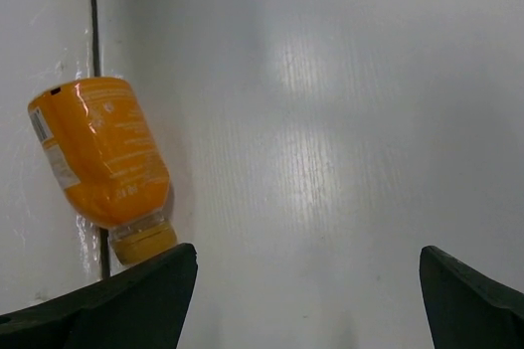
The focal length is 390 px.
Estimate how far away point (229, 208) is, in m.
0.30
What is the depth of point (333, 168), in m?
0.31
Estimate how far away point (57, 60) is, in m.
0.30
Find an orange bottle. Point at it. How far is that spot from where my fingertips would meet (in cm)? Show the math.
Where the fingertips would meet: pixel (305, 254), depth ≈ 14.9 cm
Orange bottle: pixel (87, 121), depth ≈ 23.0 cm
Forward = object depth − fingertip depth = 23.0 − 14.9 = 8.1 cm
Right of the fingertips ≈ -13.3 cm
Down from the fingertips ≈ -6.8 cm
Straight-line distance = √(forward² + right² + down²) = √(8.1² + (-13.3)² + (-6.8)²) = 17.0 cm
